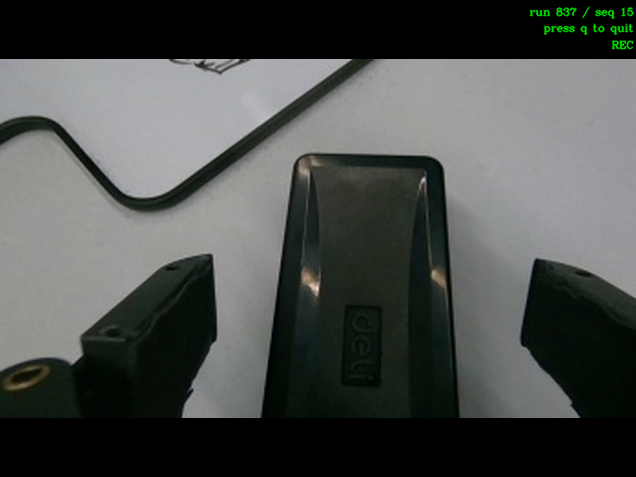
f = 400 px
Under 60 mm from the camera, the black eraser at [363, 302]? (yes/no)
No.

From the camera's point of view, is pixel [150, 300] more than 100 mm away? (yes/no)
No.

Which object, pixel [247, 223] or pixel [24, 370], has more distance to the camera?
Pixel [247, 223].

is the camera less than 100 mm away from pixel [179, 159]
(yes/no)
No.

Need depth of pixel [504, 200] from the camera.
149 mm.

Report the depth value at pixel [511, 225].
144 mm.

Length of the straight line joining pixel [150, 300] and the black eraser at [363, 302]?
56 mm.

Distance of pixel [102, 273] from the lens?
146 mm.

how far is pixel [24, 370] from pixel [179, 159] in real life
112 mm.

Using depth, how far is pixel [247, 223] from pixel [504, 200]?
98 mm.

